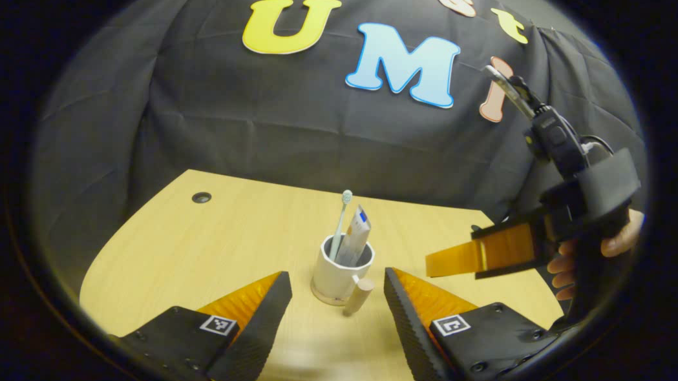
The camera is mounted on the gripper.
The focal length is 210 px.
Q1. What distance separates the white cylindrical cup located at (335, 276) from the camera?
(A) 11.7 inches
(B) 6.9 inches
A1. A

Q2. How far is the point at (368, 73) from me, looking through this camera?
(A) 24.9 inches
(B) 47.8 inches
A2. A

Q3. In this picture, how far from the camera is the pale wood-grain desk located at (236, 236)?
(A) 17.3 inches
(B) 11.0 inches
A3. A

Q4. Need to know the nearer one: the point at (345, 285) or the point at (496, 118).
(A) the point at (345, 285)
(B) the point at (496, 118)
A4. A

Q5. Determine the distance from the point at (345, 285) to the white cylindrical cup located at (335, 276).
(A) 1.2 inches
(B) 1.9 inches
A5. A

